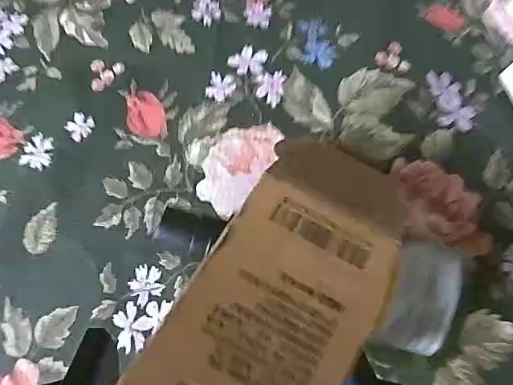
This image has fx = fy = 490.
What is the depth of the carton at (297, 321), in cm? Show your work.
Physical size ~ 3.5 cm
Edge pixels: (202, 261), (357, 360)
Size in the image = sqrt((357 - 202)**2 + (360 - 261)**2) = 184 px
Distance = focal length * physical size / size in the image = 490 * 3.5 / 184 = 9.3 cm
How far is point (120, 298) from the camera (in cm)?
15.9
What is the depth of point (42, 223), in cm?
16.7
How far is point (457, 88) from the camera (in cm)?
18.9
